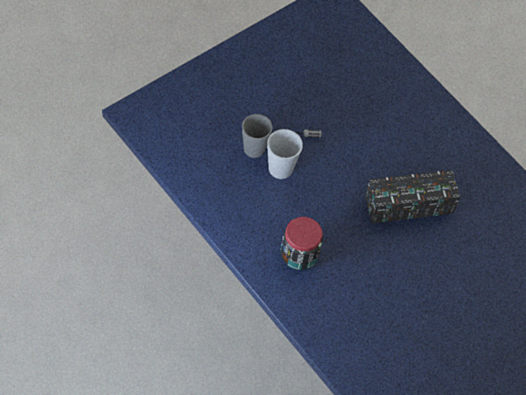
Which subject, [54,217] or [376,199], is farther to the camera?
[54,217]

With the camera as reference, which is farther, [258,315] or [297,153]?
[258,315]

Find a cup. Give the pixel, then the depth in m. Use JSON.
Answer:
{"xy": [283, 152], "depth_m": 3.087}

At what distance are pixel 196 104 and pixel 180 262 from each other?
0.734 metres

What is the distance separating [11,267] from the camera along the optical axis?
12.235 ft

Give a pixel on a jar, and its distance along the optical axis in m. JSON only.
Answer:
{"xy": [302, 243], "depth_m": 2.888}

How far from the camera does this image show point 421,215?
10.000ft

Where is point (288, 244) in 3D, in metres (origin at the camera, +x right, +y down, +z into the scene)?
(0.054, 0.101, 2.903)

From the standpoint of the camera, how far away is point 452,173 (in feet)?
9.962

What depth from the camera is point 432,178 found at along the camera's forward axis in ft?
9.926

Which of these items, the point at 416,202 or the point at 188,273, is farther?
the point at 188,273

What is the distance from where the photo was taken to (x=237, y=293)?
374.4 centimetres

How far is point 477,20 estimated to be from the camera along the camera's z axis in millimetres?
4309

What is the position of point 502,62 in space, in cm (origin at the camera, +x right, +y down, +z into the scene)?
(75.0, -42.1, 423.0)

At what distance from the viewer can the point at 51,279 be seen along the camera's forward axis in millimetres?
3720

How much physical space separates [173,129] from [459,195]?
2.206 ft

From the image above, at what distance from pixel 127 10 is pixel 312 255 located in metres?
1.575

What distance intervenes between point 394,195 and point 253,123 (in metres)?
0.363

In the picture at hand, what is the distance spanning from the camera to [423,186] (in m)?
3.012
